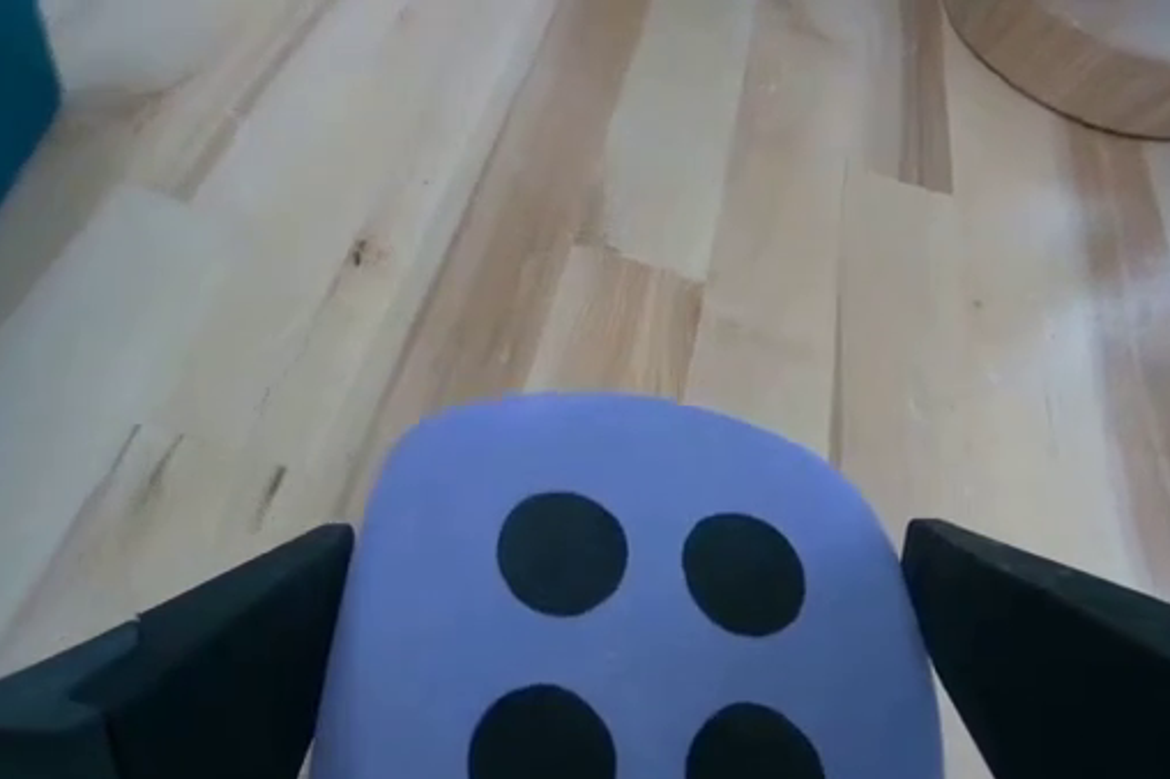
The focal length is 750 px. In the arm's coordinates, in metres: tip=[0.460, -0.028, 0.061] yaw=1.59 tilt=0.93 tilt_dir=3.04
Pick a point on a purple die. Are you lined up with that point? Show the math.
Purple die: at (629, 655)
Going straight down, the gripper lands at: (640, 552)
Offset right in the image ~ -0.004 m
Offset up in the image ~ -0.018 m
Image right, in the arm's axes = (cos(yaw), sin(yaw)) = (cos(1.59), sin(1.59)) = (-0.019, 1.000)
Image up, in the arm's axes = (-sin(yaw), cos(yaw)) = (-1.000, -0.019)
Move = offset right * image right + offset up * image up = -0.004 * (-0.019, 1.000) + (-0.018) * (-1.000, -0.019) = (0.018, -0.004) m
New position = tip + move = (0.460, -0.028) + (0.018, -0.004) = (0.478, -0.032) m
Distance to move = sqrt(0.018**2 + (-0.004)**2) = 0.018 m
Lined up (within 0.02 m)? 0.018 < 0.02, so yes
